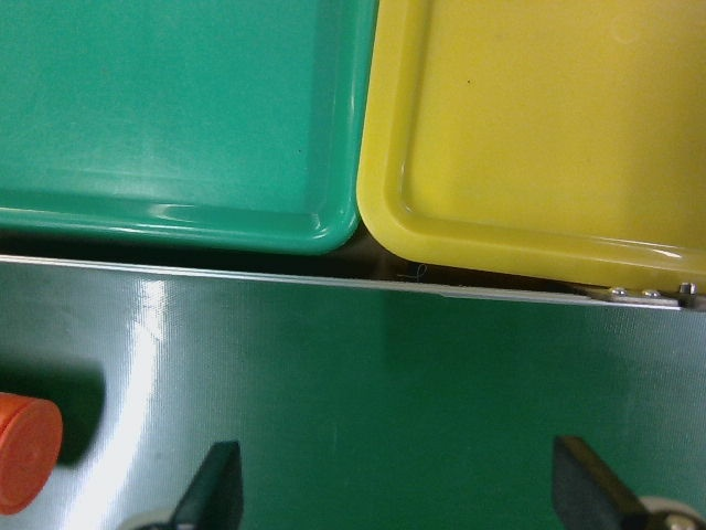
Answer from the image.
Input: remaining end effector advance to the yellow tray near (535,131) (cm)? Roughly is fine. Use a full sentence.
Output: Ignoring sideways offset, the yellow tray near (535,131) is ahead of the fingertips along the tool axis by 13 cm.
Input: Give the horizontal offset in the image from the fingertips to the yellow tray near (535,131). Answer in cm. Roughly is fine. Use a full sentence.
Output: To line the gripper up with the yellow tray near (535,131), it needs to move 9 cm right.
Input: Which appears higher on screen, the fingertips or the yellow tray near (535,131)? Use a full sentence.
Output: The yellow tray near (535,131) is higher in the camera image.
